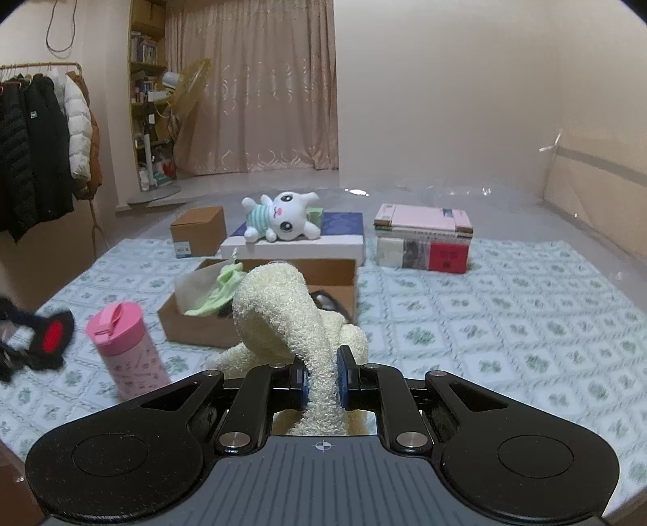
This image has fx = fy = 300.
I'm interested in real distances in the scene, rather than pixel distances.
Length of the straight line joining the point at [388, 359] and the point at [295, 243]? 14.7 in
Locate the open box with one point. [195, 329]
